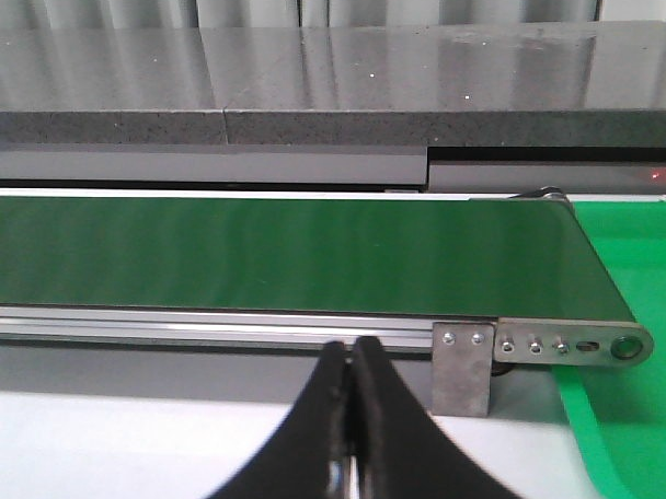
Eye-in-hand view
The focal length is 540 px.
the green tray near [633, 416] depth along approach from fingertips - 16.7 cm
gripper-frame in-plane fingertip move to the green tray near [633, 416] - right 16.6 cm, down 14.4 cm
